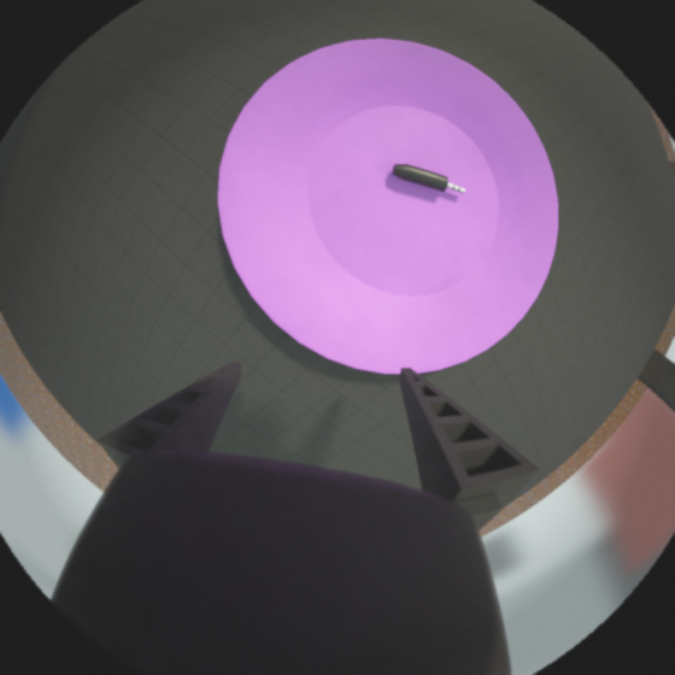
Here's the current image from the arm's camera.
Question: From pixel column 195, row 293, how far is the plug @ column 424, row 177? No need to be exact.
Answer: 16 cm.

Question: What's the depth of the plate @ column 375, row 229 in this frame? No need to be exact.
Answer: 13 cm.

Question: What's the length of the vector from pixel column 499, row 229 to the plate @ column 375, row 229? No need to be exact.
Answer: 9 cm.

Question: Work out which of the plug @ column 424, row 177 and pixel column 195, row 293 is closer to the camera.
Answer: The plug @ column 424, row 177.

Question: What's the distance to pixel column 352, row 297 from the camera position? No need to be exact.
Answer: 14 cm.

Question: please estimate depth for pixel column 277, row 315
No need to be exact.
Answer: 13 cm.

